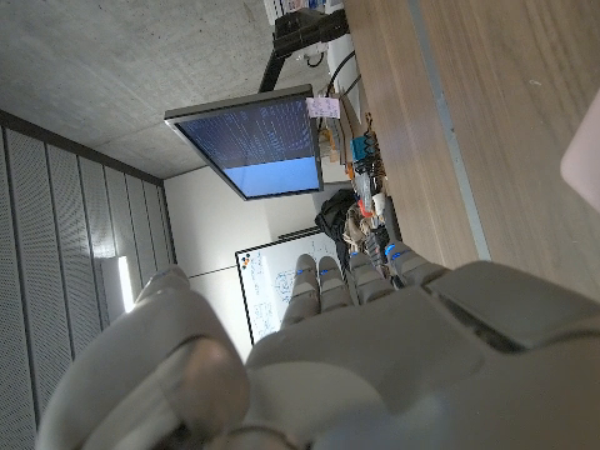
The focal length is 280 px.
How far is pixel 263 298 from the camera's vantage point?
6.831 feet

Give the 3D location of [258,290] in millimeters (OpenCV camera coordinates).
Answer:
(-330, 466, 2088)

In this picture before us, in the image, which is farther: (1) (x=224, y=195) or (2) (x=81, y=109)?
(1) (x=224, y=195)

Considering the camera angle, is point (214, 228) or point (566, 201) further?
point (214, 228)

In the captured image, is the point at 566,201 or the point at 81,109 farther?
the point at 81,109

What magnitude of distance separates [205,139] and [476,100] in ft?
2.303

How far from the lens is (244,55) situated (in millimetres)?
1436

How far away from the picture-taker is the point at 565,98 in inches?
6.02

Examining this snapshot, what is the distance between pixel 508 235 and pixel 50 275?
1852 millimetres

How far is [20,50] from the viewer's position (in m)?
1.069

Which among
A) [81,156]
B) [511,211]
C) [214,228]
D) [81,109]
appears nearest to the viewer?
[511,211]

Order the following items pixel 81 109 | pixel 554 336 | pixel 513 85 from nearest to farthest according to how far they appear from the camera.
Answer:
pixel 554 336
pixel 513 85
pixel 81 109

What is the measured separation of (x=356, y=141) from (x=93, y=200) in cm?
175.9

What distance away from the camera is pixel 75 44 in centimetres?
111.2

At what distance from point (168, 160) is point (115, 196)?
495 mm

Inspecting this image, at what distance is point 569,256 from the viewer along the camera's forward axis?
17.0 centimetres

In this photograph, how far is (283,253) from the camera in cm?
209.3

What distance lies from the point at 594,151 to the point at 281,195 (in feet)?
3.568

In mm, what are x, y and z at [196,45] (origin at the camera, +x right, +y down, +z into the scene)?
(-486, -764, 1294)

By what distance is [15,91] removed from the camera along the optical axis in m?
1.234

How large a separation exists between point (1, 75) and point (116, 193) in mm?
879

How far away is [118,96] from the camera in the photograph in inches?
56.85

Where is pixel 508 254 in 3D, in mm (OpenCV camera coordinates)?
(160, 22, 226)
